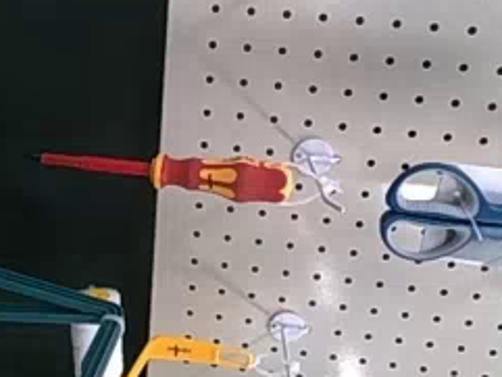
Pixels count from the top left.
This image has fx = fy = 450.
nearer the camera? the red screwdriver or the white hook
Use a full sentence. Looking at the red screwdriver and the white hook, the camera sits closer to the red screwdriver.
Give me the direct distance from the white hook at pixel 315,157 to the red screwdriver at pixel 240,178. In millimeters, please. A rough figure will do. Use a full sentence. The direct distance between the white hook at pixel 315,157 and the red screwdriver at pixel 240,178 works out to 102 millimeters.
